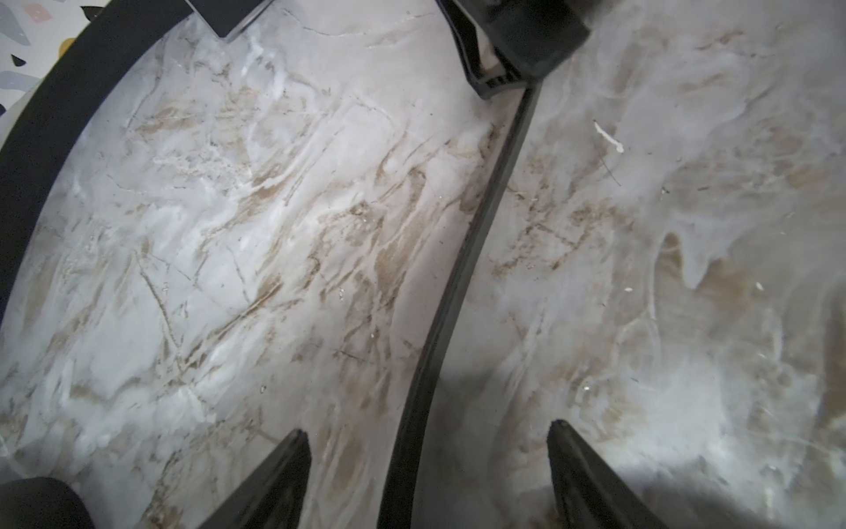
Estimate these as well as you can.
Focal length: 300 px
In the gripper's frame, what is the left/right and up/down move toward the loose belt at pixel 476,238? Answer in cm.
Right by 3cm / up by 4cm.
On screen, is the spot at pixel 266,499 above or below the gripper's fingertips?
Below.
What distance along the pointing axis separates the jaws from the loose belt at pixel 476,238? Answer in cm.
About 7cm.
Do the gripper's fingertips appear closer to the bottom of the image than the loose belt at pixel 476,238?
Yes.
